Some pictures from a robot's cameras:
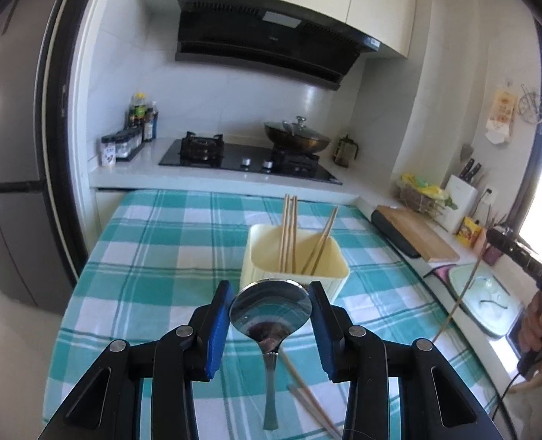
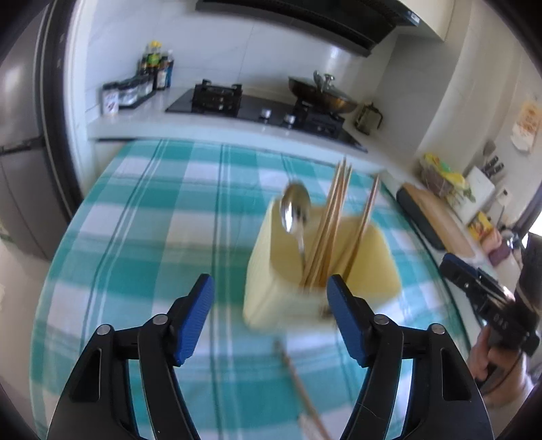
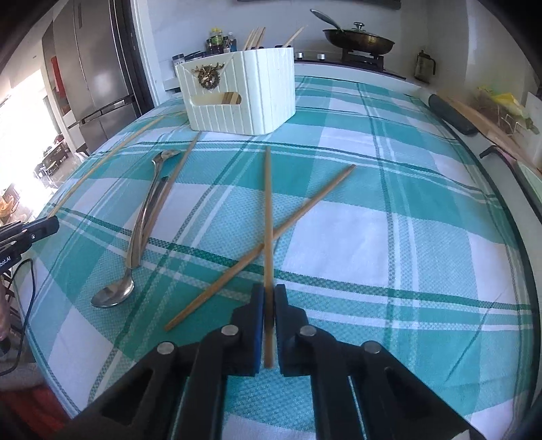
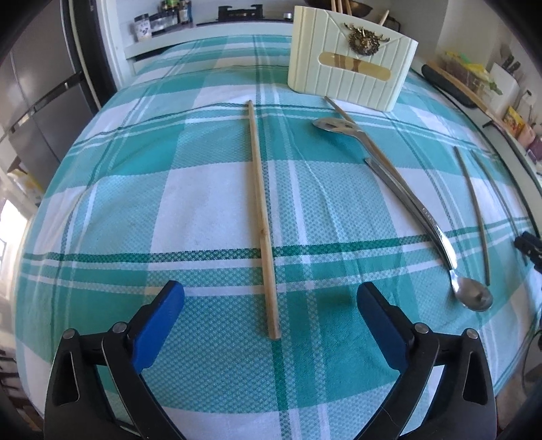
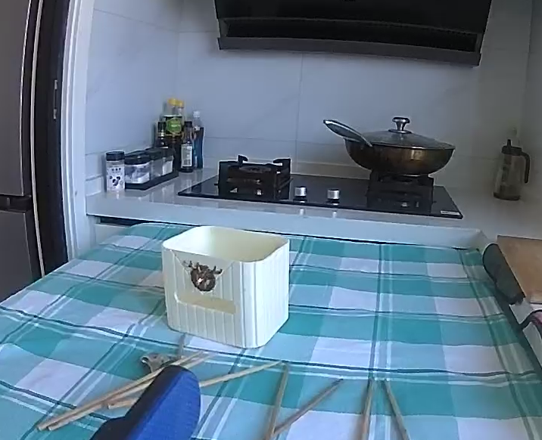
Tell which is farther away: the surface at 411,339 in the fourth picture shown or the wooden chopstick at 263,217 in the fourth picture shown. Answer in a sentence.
The wooden chopstick at 263,217 in the fourth picture shown is deeper.

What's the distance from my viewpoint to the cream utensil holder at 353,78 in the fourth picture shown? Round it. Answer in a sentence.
Its depth is about 20 cm.

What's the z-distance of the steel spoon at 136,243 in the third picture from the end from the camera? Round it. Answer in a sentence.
Its depth is about 16 cm.

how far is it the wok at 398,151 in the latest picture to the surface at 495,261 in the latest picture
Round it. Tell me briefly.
roughly 46 cm

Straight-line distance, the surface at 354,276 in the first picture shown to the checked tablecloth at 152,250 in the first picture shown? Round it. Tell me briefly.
48 cm or so.

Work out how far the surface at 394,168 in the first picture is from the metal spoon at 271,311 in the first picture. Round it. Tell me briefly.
Around 110 cm, point to point.

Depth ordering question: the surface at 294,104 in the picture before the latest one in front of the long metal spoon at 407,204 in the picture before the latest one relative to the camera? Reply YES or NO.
NO

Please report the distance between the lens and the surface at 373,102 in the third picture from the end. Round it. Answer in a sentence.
That's 38 cm.

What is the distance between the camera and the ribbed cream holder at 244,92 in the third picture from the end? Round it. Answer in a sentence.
It's about 22 cm away.

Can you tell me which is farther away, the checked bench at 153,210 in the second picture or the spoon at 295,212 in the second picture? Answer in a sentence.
The checked bench lies farther out.

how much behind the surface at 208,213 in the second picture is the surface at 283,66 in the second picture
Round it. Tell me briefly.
Roughly 47 cm.

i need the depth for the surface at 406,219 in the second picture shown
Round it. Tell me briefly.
Close to 57 cm.

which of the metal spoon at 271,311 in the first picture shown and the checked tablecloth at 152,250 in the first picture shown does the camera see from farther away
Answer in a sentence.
The checked tablecloth is farther.

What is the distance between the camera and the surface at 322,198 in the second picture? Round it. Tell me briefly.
Approximately 50 cm.

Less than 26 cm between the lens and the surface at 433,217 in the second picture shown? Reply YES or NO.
NO

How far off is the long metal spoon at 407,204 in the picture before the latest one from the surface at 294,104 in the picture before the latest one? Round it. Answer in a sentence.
That's roughly 17 cm.

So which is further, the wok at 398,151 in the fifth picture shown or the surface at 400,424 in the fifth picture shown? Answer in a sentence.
My answer is the wok at 398,151 in the fifth picture shown.

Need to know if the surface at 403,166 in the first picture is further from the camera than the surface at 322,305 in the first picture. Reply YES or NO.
YES

